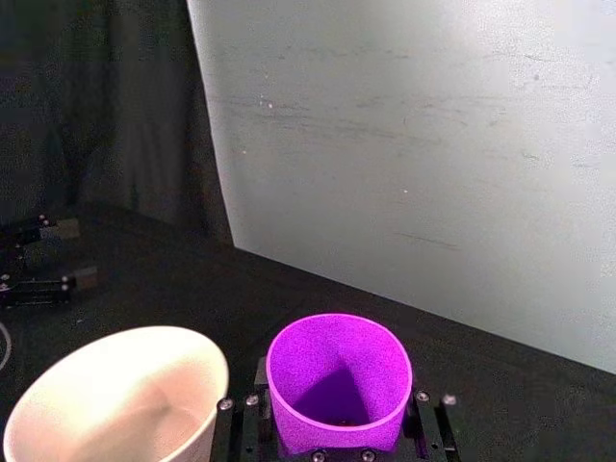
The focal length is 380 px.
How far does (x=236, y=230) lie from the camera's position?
3.465 ft

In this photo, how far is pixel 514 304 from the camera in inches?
27.35

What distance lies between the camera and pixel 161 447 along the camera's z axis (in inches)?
11.44

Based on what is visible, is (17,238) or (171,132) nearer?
(17,238)

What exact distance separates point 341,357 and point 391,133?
61.0 cm

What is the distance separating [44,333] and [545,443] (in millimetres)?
516

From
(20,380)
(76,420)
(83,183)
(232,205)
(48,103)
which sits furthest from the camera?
(232,205)

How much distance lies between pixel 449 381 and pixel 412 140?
0.459 metres

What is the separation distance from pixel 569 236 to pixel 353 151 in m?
0.402

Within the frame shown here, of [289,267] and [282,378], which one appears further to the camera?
[289,267]

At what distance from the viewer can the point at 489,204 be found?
0.656 m

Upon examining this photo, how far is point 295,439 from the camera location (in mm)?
125

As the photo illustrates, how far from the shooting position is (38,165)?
0.782 m

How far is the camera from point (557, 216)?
0.603m

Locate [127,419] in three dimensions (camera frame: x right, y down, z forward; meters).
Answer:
(-0.147, 0.154, 0.307)

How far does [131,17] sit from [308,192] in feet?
1.702

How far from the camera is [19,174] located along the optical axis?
0.766m

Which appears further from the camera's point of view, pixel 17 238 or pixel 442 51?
pixel 442 51

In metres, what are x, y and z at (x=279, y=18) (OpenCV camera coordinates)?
(-0.055, -0.426, 0.753)

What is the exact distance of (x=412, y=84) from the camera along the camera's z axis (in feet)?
2.151

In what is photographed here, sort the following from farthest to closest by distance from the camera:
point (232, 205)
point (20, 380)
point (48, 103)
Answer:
1. point (232, 205)
2. point (48, 103)
3. point (20, 380)

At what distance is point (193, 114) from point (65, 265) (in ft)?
1.408

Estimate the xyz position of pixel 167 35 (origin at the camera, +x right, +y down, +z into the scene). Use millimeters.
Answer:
(-298, -420, 803)
